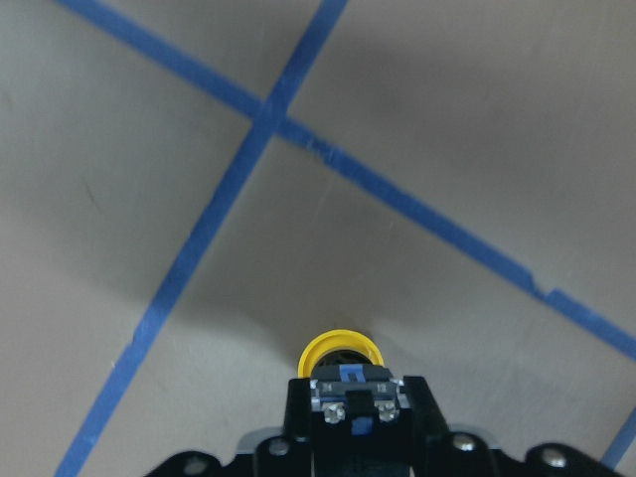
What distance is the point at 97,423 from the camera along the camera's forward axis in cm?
22.7

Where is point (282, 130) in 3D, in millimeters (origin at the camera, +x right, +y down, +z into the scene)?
(-19, -52, 223)

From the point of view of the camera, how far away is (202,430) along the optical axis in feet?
0.760

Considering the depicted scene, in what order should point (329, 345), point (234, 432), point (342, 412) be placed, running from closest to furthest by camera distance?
point (342, 412) < point (329, 345) < point (234, 432)

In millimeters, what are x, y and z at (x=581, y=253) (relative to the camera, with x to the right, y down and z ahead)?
(136, 8, 241)

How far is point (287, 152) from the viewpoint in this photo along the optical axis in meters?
0.224

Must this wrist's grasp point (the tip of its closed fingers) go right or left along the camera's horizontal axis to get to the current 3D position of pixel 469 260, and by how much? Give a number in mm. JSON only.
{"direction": "right", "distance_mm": 64}

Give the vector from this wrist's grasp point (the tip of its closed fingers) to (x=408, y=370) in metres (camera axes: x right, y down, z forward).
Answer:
(0.033, 0.010, 0.078)

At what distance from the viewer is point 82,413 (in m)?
0.226

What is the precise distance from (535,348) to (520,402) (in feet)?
0.100

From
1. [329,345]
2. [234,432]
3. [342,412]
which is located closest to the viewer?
[342,412]

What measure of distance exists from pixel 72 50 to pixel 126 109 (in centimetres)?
3.6

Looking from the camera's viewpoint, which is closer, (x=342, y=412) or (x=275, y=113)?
(x=342, y=412)

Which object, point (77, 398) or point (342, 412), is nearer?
point (342, 412)

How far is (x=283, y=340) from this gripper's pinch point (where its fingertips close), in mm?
78

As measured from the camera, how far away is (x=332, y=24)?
22.0cm

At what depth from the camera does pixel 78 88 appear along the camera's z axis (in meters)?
0.215

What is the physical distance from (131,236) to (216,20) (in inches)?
4.34

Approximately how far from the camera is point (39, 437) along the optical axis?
22.5cm

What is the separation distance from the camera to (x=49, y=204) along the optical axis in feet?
0.714

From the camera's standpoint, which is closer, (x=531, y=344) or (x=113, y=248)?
(x=113, y=248)

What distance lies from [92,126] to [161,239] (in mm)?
62

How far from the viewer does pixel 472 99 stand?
0.230 m

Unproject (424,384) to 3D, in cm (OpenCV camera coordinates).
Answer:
(3.4, 4.8, 15.2)

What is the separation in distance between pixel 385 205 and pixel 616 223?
125mm

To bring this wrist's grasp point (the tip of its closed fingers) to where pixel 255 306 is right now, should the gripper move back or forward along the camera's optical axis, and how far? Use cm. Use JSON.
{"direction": "forward", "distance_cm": 6.8}

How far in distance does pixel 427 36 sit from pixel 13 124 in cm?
20.2
